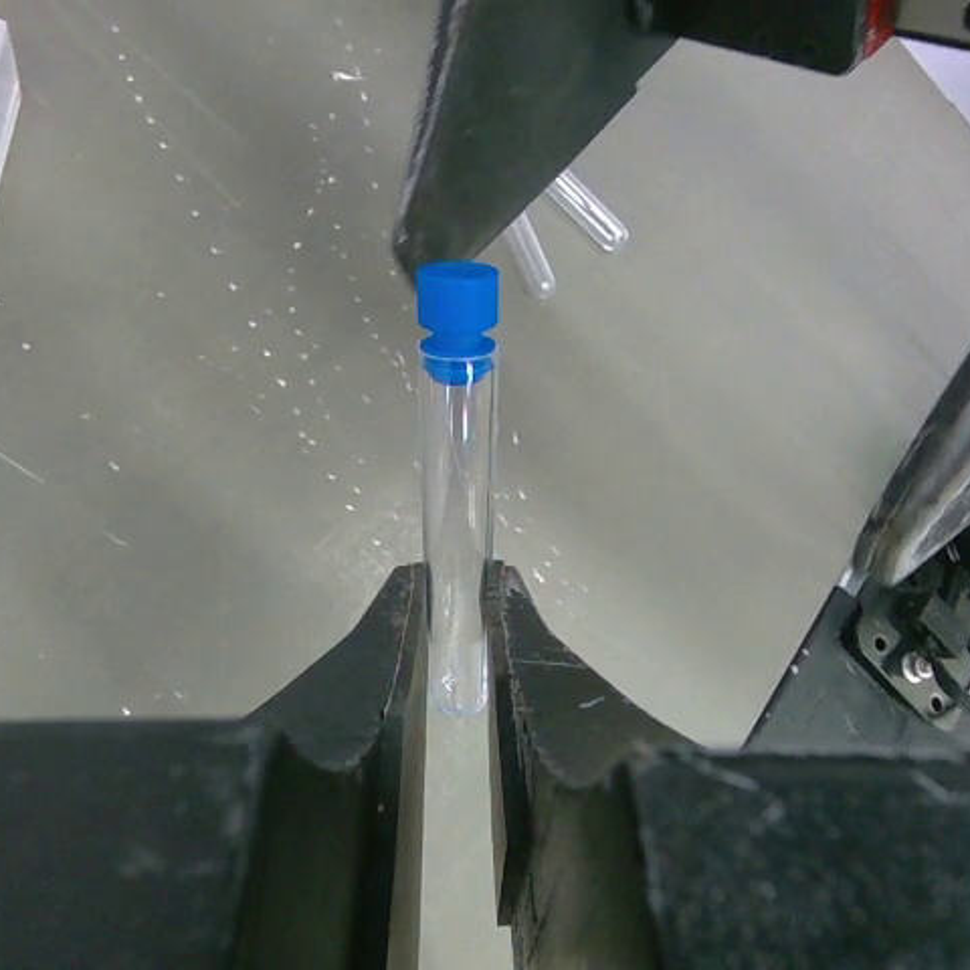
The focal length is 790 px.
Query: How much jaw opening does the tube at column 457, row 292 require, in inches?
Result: Roughly 0.5 inches.
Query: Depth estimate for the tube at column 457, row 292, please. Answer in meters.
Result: 0.115 meters.
